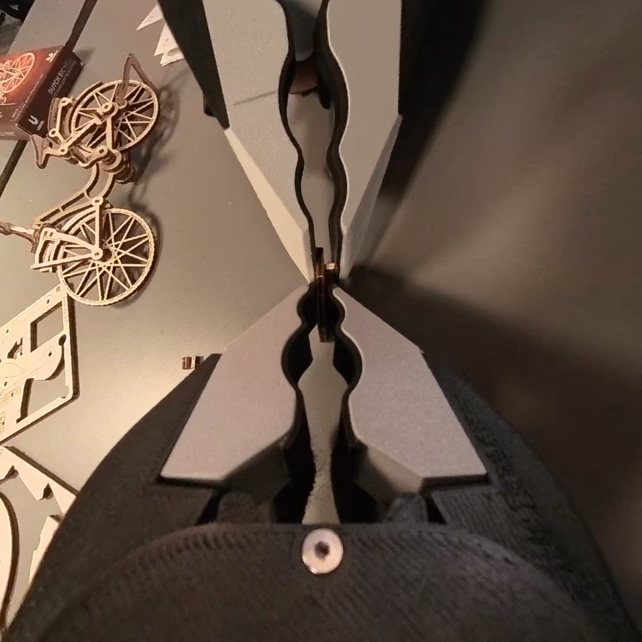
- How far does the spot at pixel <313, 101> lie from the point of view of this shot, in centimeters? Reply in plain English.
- In camera coordinates, the spot at pixel <313, 101> has a depth of 19.6 centimeters.
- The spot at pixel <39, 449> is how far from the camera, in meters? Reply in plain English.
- Measured from the camera, the spot at pixel <39, 449> is 0.210 meters away.
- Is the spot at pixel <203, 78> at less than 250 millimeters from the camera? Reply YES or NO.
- YES.
